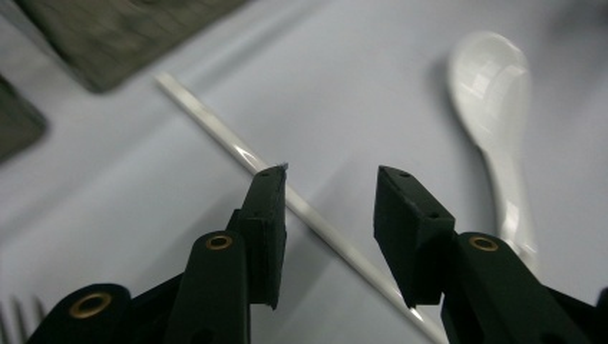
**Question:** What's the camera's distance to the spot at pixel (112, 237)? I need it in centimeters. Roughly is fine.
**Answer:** 12

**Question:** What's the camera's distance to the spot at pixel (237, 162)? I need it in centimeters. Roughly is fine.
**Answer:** 14

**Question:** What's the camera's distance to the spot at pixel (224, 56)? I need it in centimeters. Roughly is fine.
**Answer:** 17

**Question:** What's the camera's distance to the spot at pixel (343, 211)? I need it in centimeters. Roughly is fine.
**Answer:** 14

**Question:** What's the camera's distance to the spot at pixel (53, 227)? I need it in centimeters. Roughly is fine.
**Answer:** 12

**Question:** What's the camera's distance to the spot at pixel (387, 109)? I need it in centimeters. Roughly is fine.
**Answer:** 17

